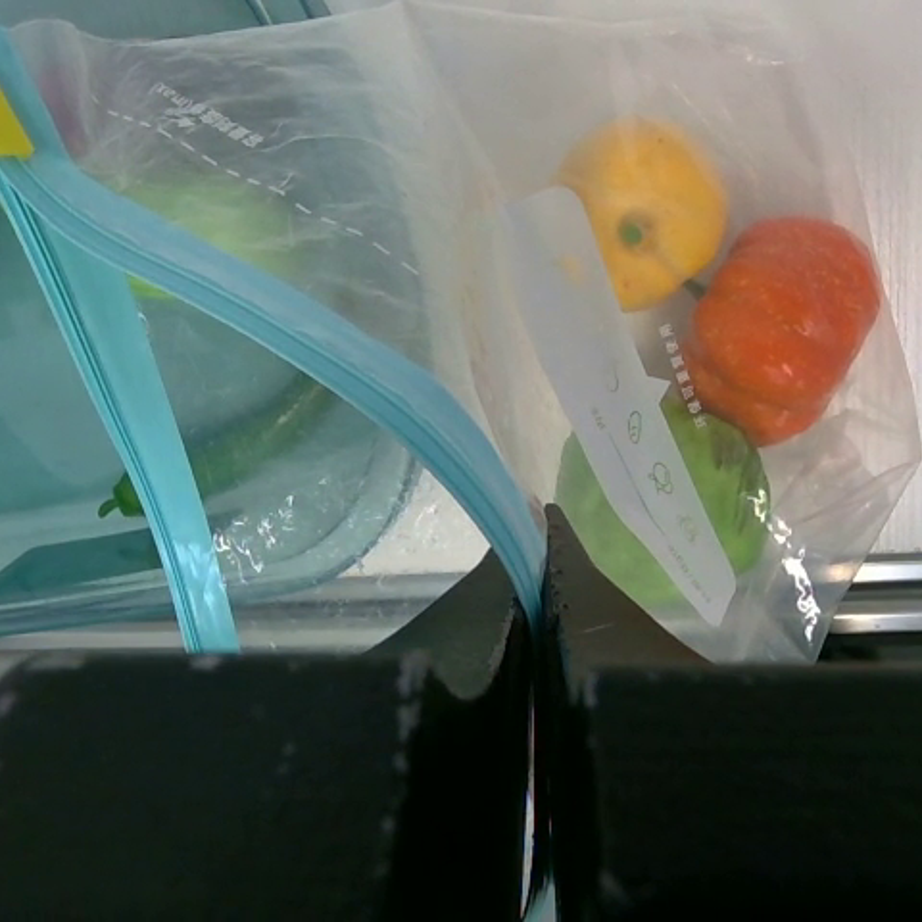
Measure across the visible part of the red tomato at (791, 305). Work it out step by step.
True size ≈ 8.8 cm
Endpoints: (725, 416), (839, 227)
Size in the image = √((839 - 725)² + (416 - 227)²) = 221 px
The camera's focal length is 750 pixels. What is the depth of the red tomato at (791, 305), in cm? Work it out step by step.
Depth = focal length × true size / size in the image = 750 × 8.8 / 221 = 29.9 cm
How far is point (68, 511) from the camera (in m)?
0.41
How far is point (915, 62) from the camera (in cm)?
28.7
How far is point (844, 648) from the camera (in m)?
0.35
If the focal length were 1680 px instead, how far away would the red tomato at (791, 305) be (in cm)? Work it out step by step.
Depth = focal length × true size / size in the image = 1680 × 8.8 / 221 = 66.9 cm
